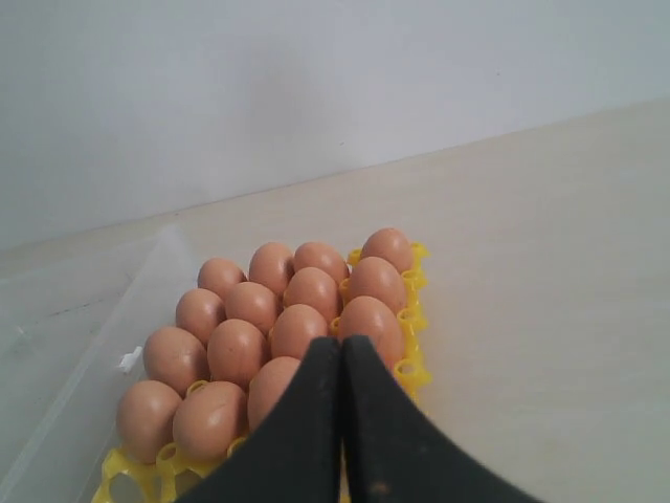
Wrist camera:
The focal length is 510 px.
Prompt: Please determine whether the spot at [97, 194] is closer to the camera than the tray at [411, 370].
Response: Nope.

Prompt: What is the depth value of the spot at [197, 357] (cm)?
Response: Roughly 37.5 centimetres.

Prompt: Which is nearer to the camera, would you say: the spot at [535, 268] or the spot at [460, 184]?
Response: The spot at [535, 268] is the nearer one.

